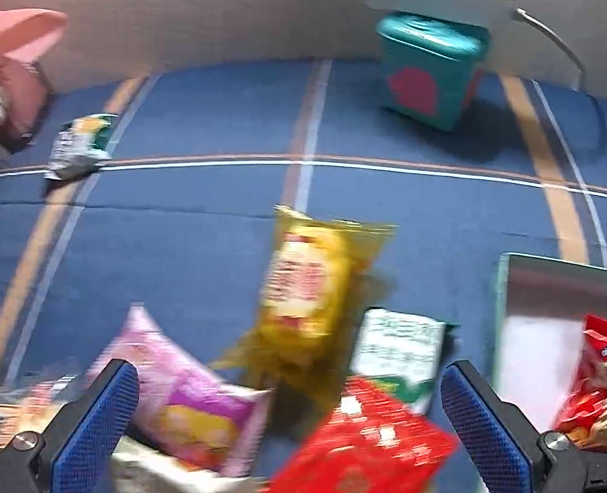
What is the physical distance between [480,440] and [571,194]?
0.256 m

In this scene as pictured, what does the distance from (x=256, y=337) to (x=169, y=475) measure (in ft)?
0.277

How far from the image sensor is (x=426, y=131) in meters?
0.289

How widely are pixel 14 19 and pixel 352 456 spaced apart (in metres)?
0.424

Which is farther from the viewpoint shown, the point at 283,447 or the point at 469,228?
the point at 469,228

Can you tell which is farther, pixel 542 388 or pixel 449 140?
pixel 449 140

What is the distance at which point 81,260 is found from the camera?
254 millimetres

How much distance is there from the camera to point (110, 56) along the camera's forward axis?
0.365m

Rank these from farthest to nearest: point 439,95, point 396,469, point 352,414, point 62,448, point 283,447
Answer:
point 439,95, point 283,447, point 352,414, point 396,469, point 62,448

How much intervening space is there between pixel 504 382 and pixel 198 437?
171 mm

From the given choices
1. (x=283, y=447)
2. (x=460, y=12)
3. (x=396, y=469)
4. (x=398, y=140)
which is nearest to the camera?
(x=396, y=469)

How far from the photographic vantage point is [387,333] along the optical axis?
18.4 centimetres

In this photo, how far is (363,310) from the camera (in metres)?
0.215

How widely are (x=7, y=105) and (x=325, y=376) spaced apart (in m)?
0.381

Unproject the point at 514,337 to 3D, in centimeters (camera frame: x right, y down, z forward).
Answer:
(13.0, 5.4, 19.4)

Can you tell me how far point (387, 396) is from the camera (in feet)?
0.541

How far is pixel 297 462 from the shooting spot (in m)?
0.140

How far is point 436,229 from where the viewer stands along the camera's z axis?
0.784 feet

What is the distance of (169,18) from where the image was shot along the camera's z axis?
32.6cm

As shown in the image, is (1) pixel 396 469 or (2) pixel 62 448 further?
(1) pixel 396 469

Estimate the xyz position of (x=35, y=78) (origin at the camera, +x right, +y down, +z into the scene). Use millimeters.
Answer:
(-355, -230, 359)

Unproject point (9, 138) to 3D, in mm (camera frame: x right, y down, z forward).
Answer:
(-356, -137, 331)

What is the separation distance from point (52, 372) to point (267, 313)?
17.2cm
